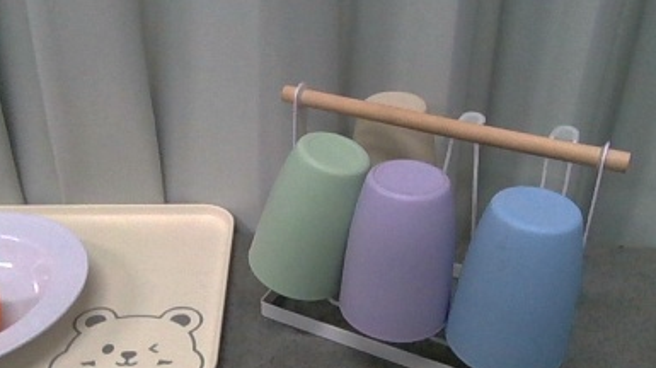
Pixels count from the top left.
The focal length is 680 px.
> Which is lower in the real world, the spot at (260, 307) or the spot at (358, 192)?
The spot at (260, 307).
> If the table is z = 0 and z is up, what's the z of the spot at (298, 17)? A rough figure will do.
21 cm.
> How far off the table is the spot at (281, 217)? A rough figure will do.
12 cm.
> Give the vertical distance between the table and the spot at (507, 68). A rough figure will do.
16 cm.
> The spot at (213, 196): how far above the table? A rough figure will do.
3 cm.
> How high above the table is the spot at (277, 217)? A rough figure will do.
11 cm.
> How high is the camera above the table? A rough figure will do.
34 cm.
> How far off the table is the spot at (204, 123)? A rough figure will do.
11 cm.
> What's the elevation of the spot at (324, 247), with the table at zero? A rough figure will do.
10 cm.
